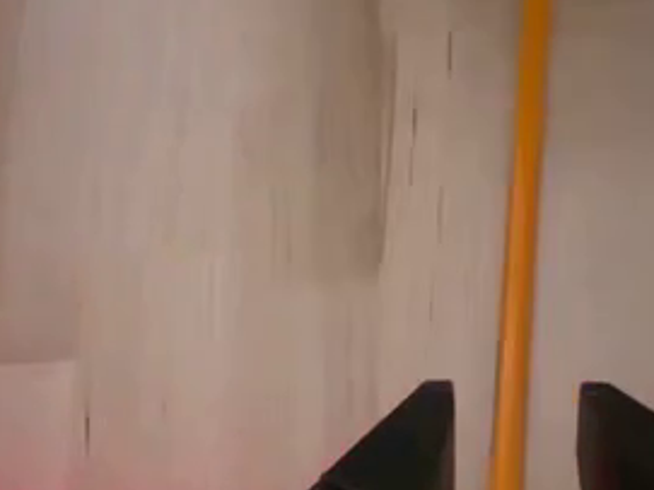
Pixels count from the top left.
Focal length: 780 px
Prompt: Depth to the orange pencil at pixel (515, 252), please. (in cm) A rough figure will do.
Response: approximately 20 cm

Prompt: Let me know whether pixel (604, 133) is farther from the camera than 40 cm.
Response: no

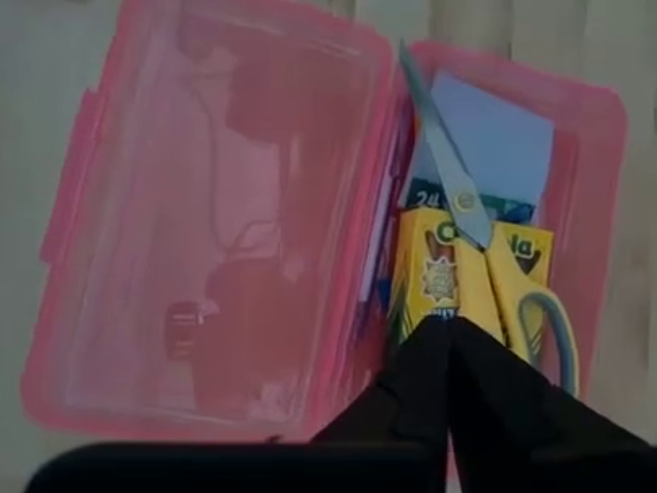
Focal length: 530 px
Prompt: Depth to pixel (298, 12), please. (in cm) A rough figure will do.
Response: approximately 30 cm

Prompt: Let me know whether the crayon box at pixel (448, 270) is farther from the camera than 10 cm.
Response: yes

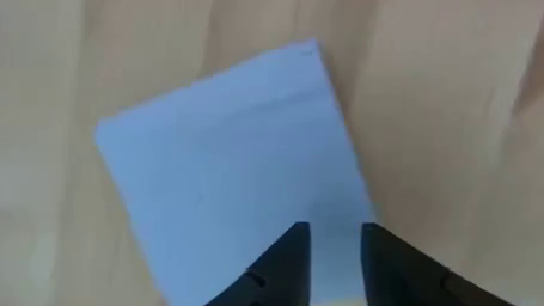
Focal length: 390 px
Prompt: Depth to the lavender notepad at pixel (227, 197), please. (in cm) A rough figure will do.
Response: approximately 13 cm

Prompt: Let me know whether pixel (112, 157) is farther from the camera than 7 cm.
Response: yes

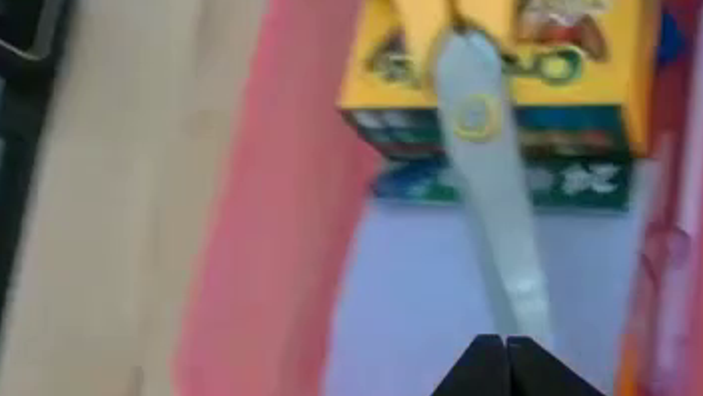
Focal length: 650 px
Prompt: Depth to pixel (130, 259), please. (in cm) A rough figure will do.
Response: approximately 22 cm

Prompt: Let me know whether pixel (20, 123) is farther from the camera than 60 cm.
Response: no

